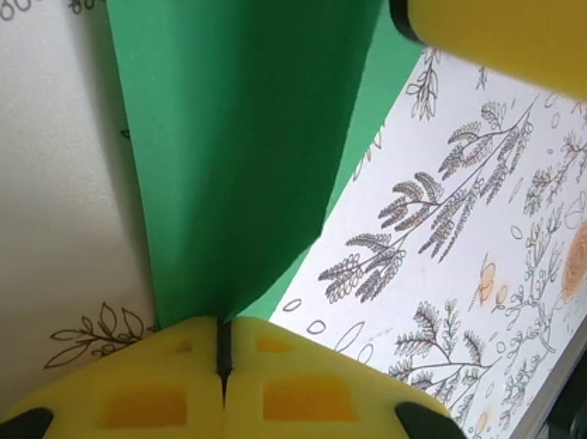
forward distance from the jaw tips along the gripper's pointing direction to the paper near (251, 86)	0.5 centimetres
